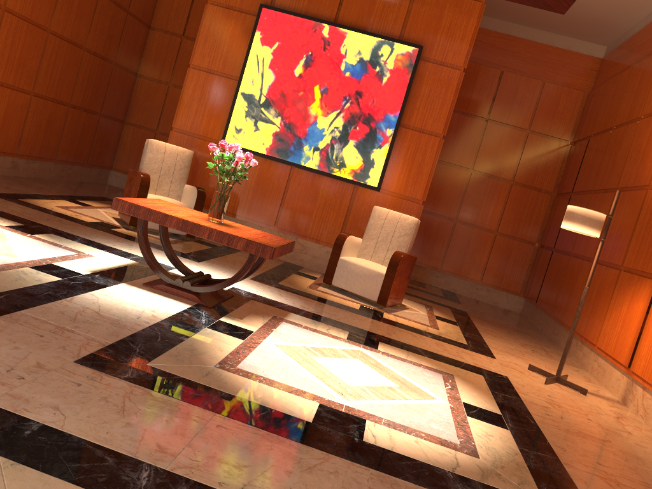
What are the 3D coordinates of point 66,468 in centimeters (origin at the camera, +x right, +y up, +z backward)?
(-77, -73, -167)

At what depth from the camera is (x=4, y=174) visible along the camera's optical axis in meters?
7.01

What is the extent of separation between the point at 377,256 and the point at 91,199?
3.75 metres

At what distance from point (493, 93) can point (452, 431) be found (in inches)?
264

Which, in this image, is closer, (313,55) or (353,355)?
(353,355)

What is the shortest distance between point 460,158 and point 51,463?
25.4ft

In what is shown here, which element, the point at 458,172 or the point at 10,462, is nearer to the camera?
the point at 10,462

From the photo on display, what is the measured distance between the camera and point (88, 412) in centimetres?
201

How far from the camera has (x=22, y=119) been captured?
22.9 feet

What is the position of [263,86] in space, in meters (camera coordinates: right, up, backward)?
(-0.74, 1.62, -6.72)

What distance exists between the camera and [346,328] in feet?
14.4

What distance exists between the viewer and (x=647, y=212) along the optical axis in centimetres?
515

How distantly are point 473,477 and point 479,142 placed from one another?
22.4 ft

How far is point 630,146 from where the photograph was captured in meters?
6.10

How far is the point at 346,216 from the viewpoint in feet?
22.0

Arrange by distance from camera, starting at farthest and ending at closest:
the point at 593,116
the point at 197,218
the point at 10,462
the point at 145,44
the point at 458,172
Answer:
1. the point at 145,44
2. the point at 458,172
3. the point at 593,116
4. the point at 197,218
5. the point at 10,462

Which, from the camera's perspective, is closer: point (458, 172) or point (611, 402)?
point (611, 402)

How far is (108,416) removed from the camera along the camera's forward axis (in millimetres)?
2034

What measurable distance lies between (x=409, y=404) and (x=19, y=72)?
6.11 metres

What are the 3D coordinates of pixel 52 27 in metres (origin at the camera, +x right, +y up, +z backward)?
(-3.39, 2.41, -7.00)

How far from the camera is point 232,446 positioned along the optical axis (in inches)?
81.8

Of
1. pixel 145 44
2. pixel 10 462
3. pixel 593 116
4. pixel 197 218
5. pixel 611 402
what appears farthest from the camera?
pixel 145 44

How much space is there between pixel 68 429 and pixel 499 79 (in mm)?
8062
